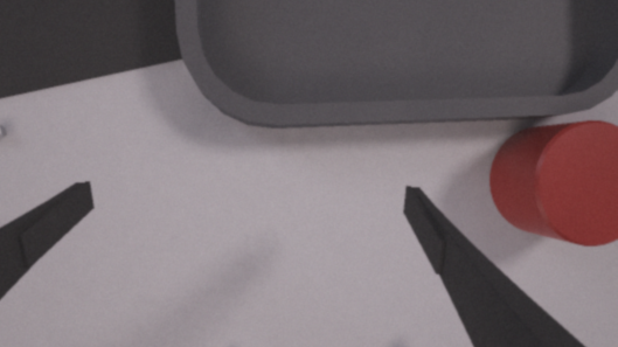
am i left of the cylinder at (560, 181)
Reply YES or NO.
YES
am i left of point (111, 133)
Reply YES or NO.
NO
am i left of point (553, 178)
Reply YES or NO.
YES
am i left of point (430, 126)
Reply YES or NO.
YES
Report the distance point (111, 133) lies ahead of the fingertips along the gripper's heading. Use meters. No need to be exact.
0.04 m
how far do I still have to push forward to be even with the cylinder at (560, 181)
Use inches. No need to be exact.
1 in
